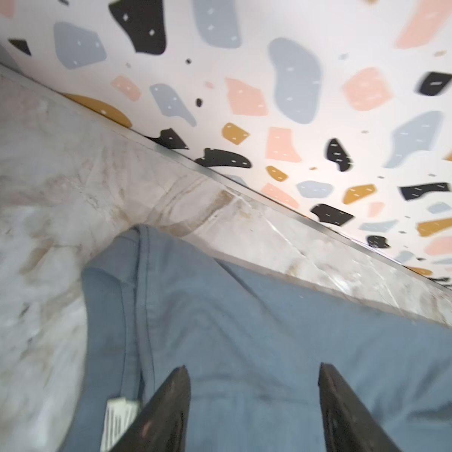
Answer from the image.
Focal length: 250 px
Fingertips to the small white neck label @ (118, 416): how far? No need to be exact.

roughly 12 cm

